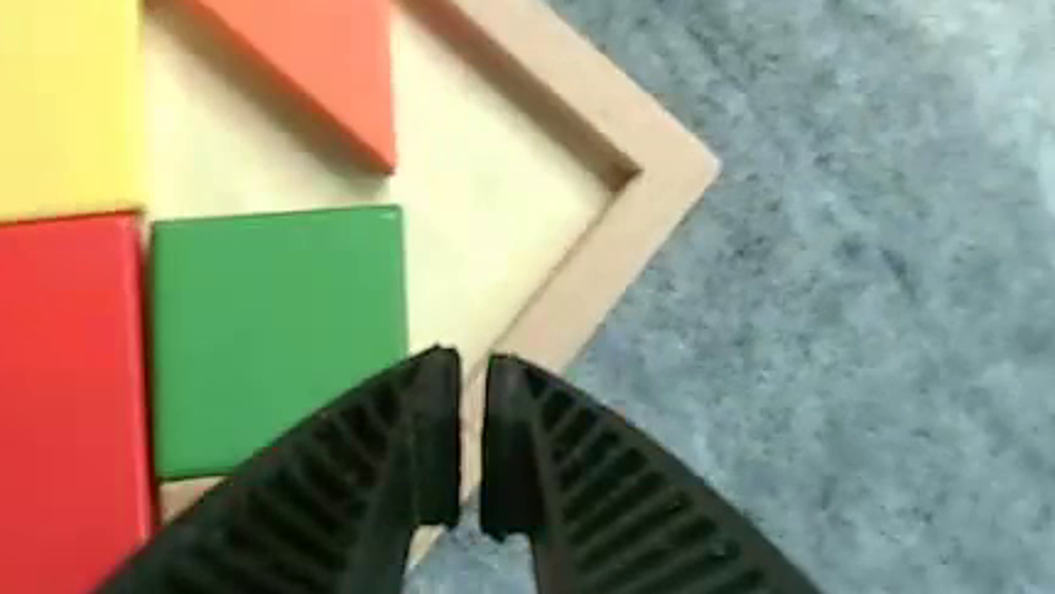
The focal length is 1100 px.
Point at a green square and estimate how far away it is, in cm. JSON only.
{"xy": [276, 308], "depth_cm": 15.7}
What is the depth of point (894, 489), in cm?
18.2
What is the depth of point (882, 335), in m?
0.185
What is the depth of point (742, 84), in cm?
18.6
